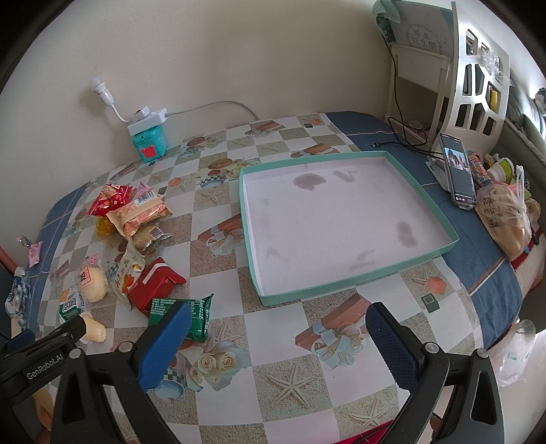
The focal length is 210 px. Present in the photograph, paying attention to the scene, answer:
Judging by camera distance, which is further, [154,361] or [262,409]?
[262,409]

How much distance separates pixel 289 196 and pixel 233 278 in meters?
0.158

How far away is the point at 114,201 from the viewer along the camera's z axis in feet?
0.889

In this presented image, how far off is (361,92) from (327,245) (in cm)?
58.1

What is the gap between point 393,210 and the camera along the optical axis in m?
0.296

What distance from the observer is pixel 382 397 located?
0.476 ft

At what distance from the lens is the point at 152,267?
0.240m

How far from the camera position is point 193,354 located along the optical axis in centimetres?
19.6

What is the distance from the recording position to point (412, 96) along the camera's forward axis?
515mm

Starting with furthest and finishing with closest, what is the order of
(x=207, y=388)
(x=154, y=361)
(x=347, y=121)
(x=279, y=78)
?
(x=347, y=121) > (x=279, y=78) > (x=207, y=388) > (x=154, y=361)

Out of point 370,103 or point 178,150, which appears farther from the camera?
point 370,103

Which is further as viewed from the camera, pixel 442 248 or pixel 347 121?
pixel 347 121

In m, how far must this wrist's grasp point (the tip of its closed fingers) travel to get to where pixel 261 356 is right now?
0.105

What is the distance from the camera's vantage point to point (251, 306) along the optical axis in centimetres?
23.1

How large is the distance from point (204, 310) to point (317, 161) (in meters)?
0.303

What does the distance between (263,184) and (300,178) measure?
0.067m

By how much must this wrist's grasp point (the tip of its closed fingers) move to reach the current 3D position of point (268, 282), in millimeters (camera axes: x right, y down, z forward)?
(-10, 13, 115)

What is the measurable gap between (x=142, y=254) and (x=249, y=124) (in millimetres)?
443

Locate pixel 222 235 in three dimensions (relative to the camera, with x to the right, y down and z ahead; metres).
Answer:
(-0.078, -0.007, 0.295)

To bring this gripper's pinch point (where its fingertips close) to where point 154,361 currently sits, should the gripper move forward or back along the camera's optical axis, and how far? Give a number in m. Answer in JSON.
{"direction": "back", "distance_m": 0.067}

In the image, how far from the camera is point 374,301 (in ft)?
0.713

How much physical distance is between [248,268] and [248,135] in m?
0.382

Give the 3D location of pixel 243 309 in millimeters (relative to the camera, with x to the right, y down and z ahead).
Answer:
(-37, 78, 229)

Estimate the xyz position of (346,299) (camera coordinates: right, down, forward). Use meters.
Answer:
(0.080, 0.067, 0.225)

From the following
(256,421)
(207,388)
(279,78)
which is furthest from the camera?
(279,78)

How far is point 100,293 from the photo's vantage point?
0.741 ft

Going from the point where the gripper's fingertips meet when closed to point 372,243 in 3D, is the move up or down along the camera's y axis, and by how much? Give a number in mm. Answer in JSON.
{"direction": "up", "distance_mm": 33}
